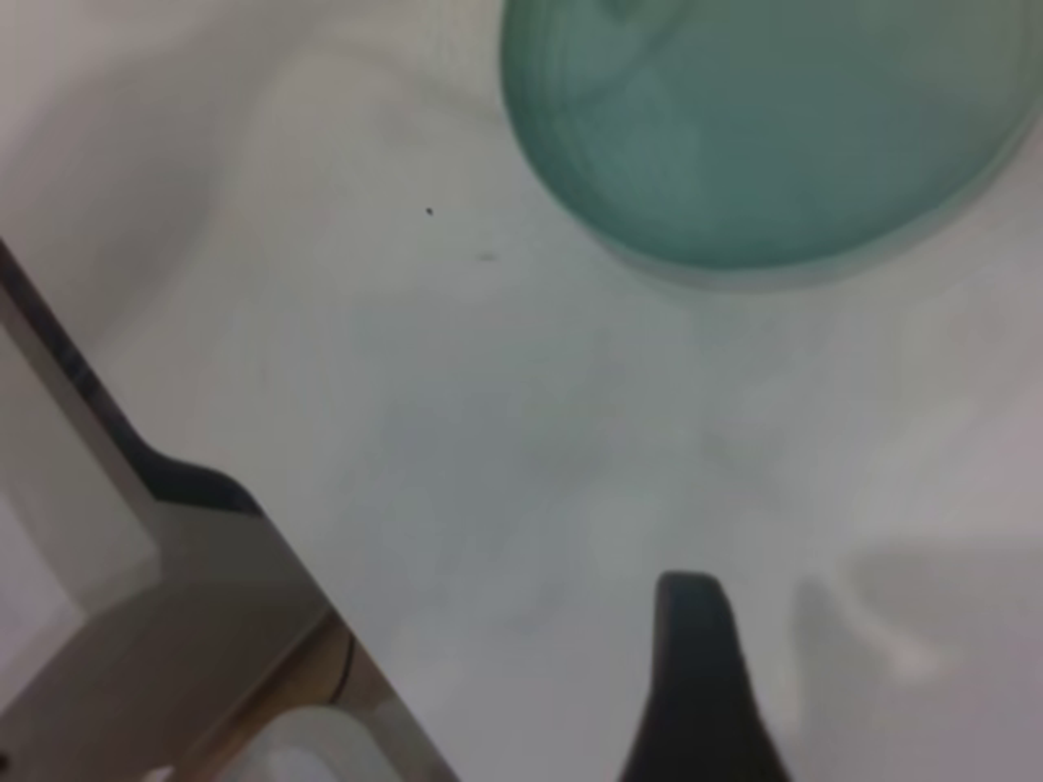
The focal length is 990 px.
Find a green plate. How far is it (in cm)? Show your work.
Pixel: (766, 129)
Endpoints: (517, 140), (1019, 140)
Size in pixels = 1019 - 517 = 502 px
Actual size ~ 17.1 cm
Depth = focal length * actual size / size in pixels = 990 * 17.1 / 502 = 33.7 cm
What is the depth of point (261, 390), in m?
0.41
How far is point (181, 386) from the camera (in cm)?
42.7
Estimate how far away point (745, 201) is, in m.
0.35
